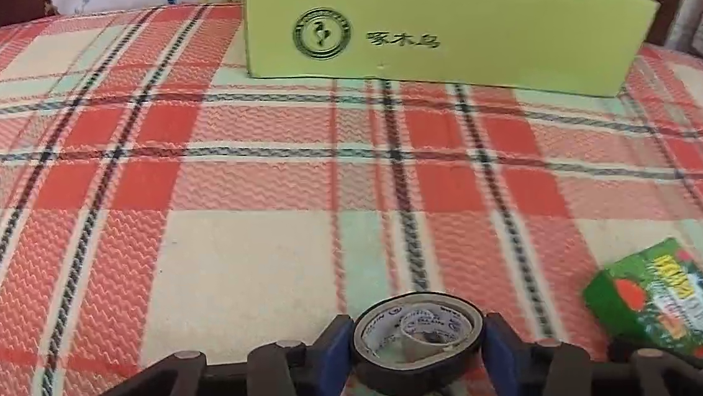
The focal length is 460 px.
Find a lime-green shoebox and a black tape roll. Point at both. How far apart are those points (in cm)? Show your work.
Lime-green shoebox: at (320, 11), depth ≈ 24.5 cm
Black tape roll: at (413, 345), depth ≈ 13.5 cm
Offset across the image ≈ 16.5 cm
Depth offset = 24.5 - 13.5 = 11.0 cm
Straight-line distance = √(offset across the image² + depth offset²) = √(16.5² + 11.0²) = 19.8 cm
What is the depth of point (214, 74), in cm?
26.6
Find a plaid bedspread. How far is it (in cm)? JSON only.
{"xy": [130, 202], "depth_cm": 18.9}
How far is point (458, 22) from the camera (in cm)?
26.6
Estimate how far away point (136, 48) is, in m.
0.277
